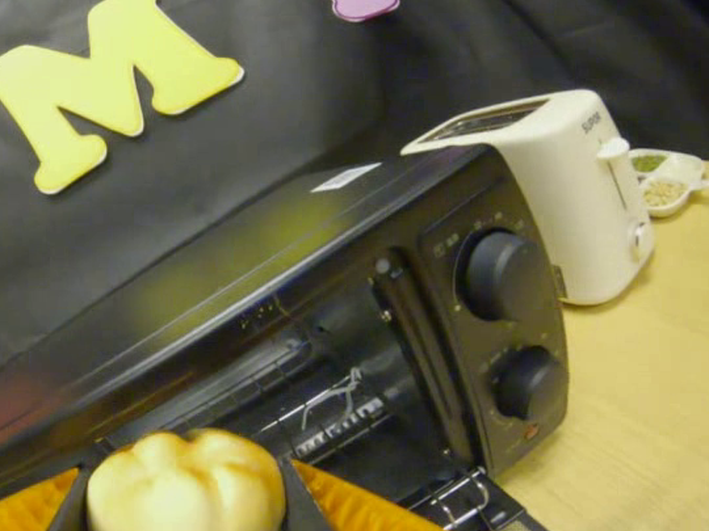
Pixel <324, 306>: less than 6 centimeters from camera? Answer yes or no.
no

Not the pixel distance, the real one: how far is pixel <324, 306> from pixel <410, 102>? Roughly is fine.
The distance separating pixel <324, 306> and pixel <410, 102> is roughly 59 centimeters.

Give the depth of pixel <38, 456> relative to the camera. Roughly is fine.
In this image, the depth of pixel <38, 456> is roughly 10 centimeters.

